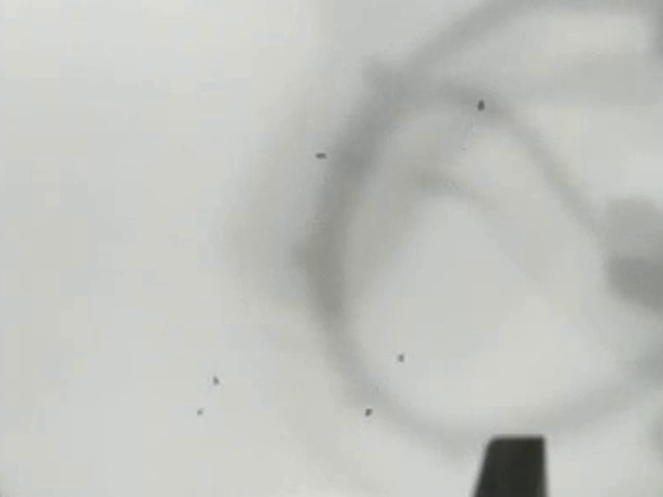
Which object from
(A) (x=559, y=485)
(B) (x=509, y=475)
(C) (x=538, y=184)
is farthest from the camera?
(A) (x=559, y=485)

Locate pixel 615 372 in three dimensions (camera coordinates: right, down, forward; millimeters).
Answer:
(91, 40, 402)

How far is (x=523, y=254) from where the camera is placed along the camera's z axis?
39.9 centimetres

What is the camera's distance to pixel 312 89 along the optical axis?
1.329 feet

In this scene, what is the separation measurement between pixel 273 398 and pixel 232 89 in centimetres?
10.7

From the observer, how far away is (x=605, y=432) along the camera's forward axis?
411 millimetres

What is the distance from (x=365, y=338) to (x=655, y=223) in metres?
0.11

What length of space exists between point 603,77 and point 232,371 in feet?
0.55

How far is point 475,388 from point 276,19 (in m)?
0.13

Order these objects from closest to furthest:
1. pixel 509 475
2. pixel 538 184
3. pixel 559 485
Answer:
pixel 509 475, pixel 538 184, pixel 559 485

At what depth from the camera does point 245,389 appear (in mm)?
453

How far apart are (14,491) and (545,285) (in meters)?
0.22

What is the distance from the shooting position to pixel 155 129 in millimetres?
429

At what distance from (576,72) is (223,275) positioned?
0.14m

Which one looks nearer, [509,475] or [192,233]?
[509,475]

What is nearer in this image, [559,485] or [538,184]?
[538,184]

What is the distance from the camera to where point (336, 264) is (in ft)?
1.39

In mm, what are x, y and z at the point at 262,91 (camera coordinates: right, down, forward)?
(-19, -48, 412)

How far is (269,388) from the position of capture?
449 mm

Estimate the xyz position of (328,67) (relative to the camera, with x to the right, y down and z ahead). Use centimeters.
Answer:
(0.0, -5.5, 40.1)

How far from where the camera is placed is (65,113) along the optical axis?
0.44m

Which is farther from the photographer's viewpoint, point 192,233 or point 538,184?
point 192,233

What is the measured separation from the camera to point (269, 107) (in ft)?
1.35
